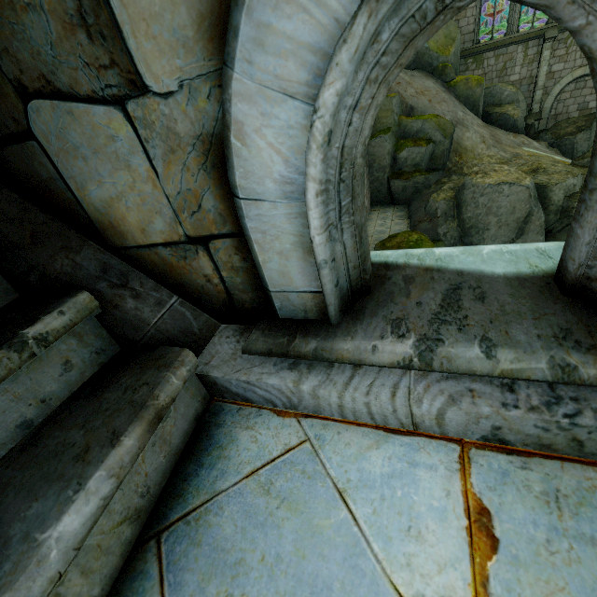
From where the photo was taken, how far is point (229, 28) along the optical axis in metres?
0.70

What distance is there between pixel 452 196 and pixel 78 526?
1560 cm

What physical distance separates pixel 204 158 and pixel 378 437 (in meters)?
1.02

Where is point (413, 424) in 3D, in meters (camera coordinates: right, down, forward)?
(0.35, 0.38, 0.90)

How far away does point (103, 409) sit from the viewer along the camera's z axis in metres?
0.94

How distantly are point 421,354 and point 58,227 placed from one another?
147cm

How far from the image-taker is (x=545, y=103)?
20297 mm

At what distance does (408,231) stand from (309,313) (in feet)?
41.4

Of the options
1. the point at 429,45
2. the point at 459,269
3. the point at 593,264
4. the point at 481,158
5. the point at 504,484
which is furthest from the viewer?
the point at 429,45

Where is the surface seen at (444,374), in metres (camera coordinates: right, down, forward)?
(0.43, 0.22, 0.88)

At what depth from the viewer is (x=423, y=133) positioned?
16062 millimetres

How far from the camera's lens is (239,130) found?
80cm

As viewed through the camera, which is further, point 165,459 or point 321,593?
point 165,459

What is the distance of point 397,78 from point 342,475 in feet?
71.0

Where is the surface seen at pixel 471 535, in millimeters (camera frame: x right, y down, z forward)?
(404, 554, 696)

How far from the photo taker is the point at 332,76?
0.63 metres

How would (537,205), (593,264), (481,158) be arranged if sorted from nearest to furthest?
1. (593,264)
2. (537,205)
3. (481,158)

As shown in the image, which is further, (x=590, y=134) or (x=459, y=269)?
(x=590, y=134)

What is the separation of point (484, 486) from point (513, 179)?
45.8 ft

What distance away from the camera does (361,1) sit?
22.3 inches

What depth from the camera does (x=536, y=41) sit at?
1877cm

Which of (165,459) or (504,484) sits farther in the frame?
(165,459)

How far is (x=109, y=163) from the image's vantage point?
105 cm
